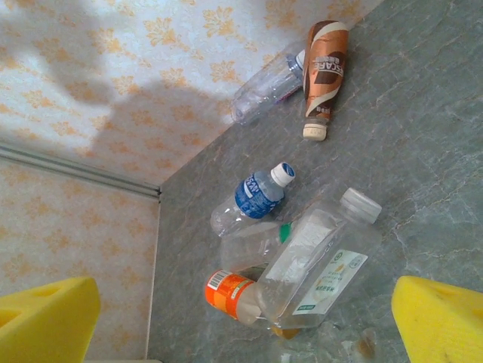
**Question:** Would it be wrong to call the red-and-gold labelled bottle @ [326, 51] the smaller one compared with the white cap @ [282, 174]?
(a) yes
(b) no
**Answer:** (a) yes

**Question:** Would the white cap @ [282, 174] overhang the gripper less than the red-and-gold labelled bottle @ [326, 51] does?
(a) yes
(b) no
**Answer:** (a) yes

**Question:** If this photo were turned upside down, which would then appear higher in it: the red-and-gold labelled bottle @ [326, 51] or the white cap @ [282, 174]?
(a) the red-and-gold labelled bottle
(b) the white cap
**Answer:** (b) the white cap

